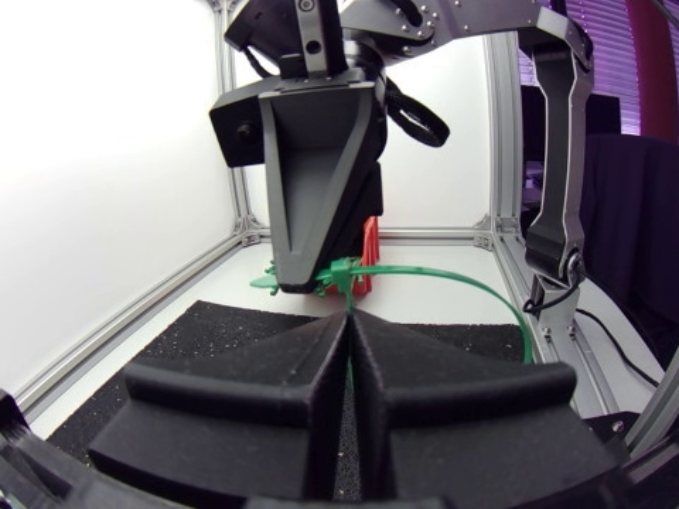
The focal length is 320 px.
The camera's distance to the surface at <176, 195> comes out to 68.4 cm.
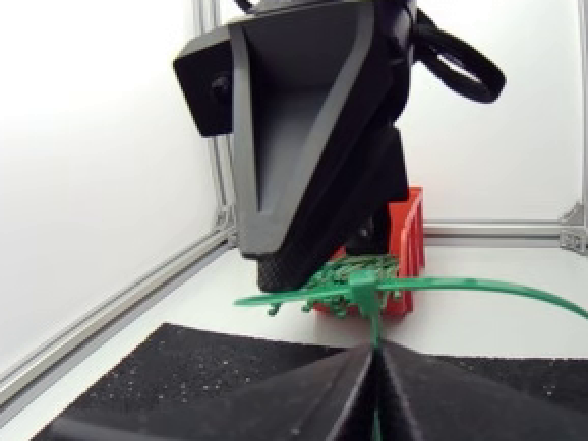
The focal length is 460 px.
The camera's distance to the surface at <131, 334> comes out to 64.3 cm.
